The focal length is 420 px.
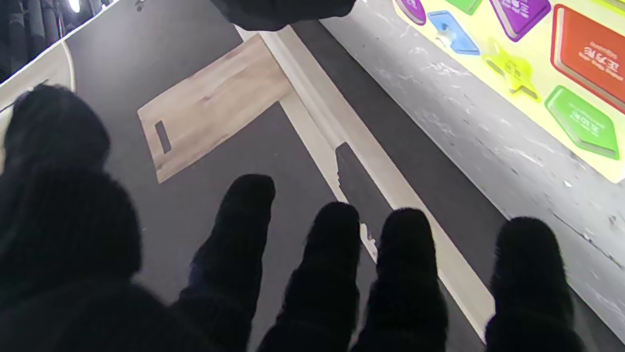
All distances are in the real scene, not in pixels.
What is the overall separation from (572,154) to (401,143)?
35.1 cm

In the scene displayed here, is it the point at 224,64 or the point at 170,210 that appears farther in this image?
the point at 224,64

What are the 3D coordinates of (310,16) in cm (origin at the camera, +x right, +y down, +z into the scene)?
(-0.1, -9.2, 23.8)

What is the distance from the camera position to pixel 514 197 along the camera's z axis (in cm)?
41.9

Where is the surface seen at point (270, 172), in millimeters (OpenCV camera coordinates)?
(-71, -8, 698)

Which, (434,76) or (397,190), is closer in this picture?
(434,76)

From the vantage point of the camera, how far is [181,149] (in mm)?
788

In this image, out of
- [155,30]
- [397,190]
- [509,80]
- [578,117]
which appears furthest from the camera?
[155,30]

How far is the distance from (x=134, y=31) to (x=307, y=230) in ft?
2.418

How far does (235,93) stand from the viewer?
0.799 m

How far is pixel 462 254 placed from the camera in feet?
1.831

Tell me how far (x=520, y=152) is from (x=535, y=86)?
90mm

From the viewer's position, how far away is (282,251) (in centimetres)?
63.9

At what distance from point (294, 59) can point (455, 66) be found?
482 mm

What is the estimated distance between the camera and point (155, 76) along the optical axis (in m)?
0.902

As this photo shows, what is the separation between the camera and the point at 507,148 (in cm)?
36.3

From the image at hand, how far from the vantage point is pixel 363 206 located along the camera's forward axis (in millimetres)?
626

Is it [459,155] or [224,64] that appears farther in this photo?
[224,64]

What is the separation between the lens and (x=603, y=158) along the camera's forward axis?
0.264 metres

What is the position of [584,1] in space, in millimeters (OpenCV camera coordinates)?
(118, -76, 195)

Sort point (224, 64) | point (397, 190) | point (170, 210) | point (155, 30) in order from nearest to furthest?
point (397, 190)
point (170, 210)
point (224, 64)
point (155, 30)

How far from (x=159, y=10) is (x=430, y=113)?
32.89 inches

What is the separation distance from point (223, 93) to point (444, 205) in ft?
1.499
